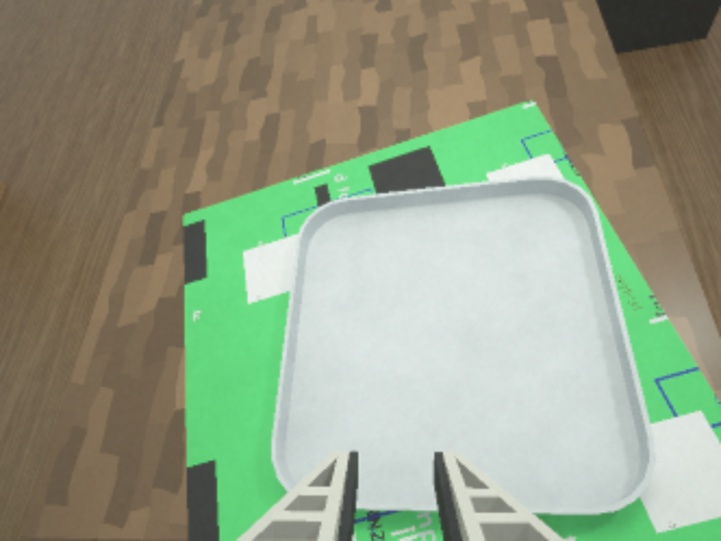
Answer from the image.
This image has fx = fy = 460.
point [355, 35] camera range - 23.3 inches
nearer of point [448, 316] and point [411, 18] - point [448, 316]
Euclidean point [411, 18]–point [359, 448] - 20.4 inches
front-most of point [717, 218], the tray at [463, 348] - the tray at [463, 348]
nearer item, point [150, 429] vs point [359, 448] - point [359, 448]
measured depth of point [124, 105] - 83.1 inches
